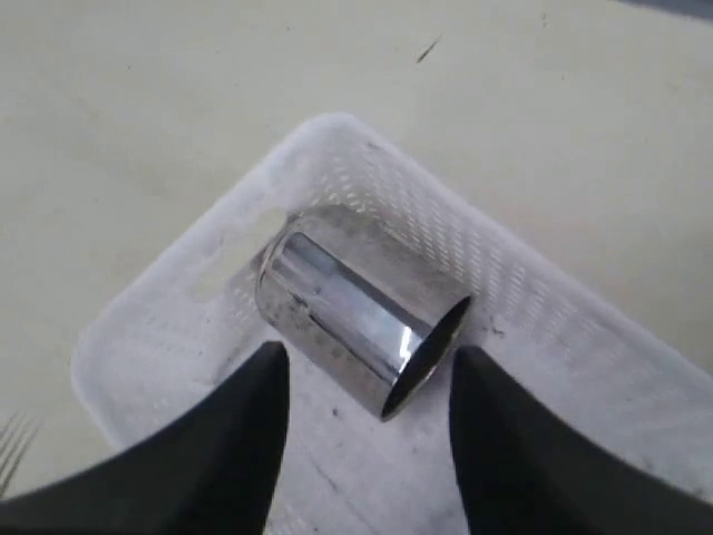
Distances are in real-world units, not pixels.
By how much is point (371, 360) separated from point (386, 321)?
1.6 centimetres

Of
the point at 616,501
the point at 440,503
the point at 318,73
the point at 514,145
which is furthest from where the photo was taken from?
the point at 318,73

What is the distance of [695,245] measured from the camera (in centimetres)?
25.5

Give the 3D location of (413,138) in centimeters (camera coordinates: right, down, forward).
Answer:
(3.3, -6.0, 31.0)

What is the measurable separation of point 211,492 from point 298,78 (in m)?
0.310

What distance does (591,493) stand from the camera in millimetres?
65

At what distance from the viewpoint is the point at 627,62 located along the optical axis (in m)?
0.296

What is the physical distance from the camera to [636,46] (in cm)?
29.8

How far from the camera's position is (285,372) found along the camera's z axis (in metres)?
0.111

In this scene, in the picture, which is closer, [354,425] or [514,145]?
[354,425]

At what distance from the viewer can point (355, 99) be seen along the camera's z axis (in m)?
0.328

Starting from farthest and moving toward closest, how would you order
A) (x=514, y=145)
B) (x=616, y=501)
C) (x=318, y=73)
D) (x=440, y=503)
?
(x=318, y=73), (x=514, y=145), (x=440, y=503), (x=616, y=501)

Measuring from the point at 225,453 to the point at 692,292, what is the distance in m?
0.242

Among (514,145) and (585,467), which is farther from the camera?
(514,145)

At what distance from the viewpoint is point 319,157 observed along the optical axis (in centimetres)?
23.6

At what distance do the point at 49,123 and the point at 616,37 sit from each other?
361 mm

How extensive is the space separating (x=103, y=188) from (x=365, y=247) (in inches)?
8.12

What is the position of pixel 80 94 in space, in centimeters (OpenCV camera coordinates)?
(-18.9, -10.4, 38.1)

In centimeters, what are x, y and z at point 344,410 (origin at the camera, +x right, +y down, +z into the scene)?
(-0.5, 7.8, 26.1)

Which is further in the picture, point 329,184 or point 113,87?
point 113,87

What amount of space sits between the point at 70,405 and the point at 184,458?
273 millimetres

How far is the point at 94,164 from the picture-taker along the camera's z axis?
357 millimetres

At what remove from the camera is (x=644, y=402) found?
8.87 inches
